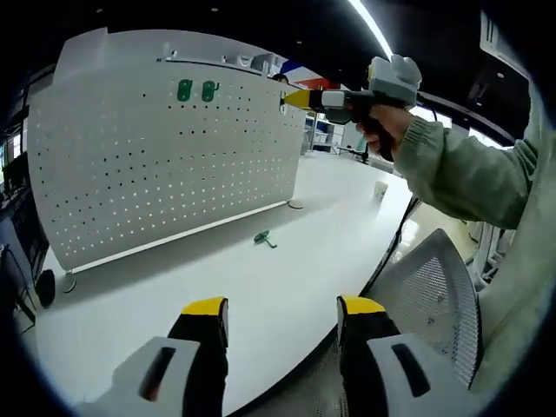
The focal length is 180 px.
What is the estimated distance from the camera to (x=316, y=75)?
3716 mm

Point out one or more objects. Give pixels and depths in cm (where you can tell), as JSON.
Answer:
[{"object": "grey mesh chair", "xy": [439, 303]}, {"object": "small white cup", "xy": [379, 189], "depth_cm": 78.7}, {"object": "white pegboard mounting plate", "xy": [165, 148], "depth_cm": 27.6}, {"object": "white table", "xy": [260, 287], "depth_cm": 29.5}]

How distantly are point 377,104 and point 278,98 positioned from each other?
0.313 meters

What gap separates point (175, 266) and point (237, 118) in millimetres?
330

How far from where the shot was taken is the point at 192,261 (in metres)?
0.319

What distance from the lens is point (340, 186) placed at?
0.898 m

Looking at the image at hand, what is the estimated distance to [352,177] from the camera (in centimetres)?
111.6

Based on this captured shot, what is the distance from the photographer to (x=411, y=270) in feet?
0.786

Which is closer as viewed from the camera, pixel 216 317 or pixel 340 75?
pixel 216 317

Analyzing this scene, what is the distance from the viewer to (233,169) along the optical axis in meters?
0.413

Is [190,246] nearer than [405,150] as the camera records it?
No

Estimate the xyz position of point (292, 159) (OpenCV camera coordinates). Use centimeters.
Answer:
(3.5, -16.1, 54.9)

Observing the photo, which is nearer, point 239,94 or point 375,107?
point 375,107

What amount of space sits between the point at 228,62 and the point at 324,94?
9.347ft

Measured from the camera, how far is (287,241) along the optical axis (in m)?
0.426

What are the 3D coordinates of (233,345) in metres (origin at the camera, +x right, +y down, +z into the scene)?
(-0.064, 0.179, 0.193)

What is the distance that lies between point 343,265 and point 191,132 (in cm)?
41.7

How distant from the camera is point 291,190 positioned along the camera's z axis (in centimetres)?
61.6
